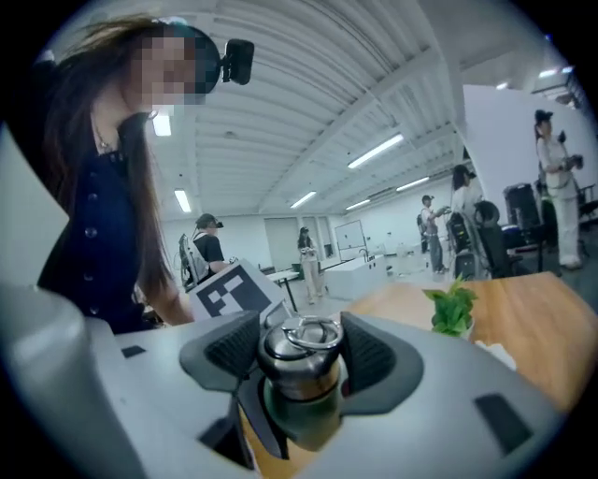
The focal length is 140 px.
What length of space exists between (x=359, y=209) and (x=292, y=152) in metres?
3.482

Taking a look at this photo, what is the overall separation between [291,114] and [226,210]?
3611 millimetres

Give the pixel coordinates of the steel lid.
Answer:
[299,345]

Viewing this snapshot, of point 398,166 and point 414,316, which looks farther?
point 398,166

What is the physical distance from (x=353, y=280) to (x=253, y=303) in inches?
109.16

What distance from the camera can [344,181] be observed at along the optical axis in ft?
13.156

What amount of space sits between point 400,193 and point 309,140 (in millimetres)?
3967

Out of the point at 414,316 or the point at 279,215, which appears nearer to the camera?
the point at 414,316

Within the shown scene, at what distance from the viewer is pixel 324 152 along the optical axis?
2.594 m

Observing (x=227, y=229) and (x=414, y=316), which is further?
(x=227, y=229)

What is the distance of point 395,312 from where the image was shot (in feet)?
1.628

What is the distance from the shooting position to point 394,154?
275.8 centimetres

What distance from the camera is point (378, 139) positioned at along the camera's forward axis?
2305 mm

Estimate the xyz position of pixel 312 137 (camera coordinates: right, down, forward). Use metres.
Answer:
(0.212, -1.784, 2.143)

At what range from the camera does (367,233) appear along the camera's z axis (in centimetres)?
489.8

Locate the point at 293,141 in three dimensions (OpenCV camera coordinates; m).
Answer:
(-0.112, -1.706, 2.153)

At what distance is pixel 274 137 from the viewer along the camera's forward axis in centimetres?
196.5

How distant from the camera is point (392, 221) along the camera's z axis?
14.693 feet
